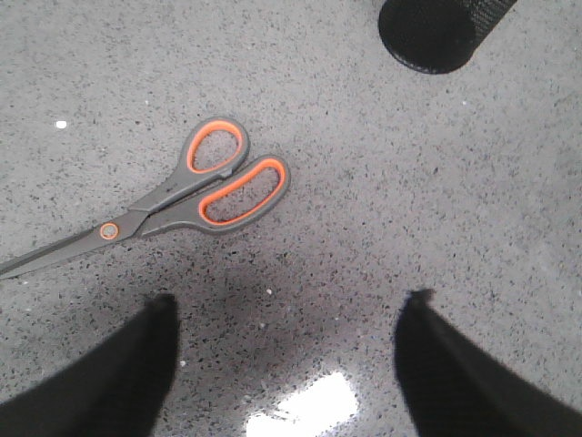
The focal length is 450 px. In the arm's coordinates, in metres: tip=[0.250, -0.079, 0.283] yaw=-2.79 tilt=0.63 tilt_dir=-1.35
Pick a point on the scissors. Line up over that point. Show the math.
Scissors: pixel (162, 209)
Going straight down, the gripper lands at: (255, 325)
Error right in the image ≈ -0.065 m
Error up in the image ≈ 0.071 m
Image right, in the arm's axes = (cos(yaw), sin(yaw)) = (cos(-2.79), sin(-2.79)) = (-0.939, -0.344)
Image up, in the arm's axes = (-sin(yaw), cos(yaw)) = (0.344, -0.939)
Move = error right * image right + error up * image up = -0.065 * (-0.939, -0.344) + 0.071 * (0.344, -0.939) = (0.085, -0.044) m
Target = tip + move = (0.250, -0.079) + (0.085, -0.044) = (0.335, -0.123) m
Length of the move = sqrt(0.085^2 + (-0.044)^2) = 0.096 m
Lined up already (within 0.02 m)? 0.096 >= 0.02, so no
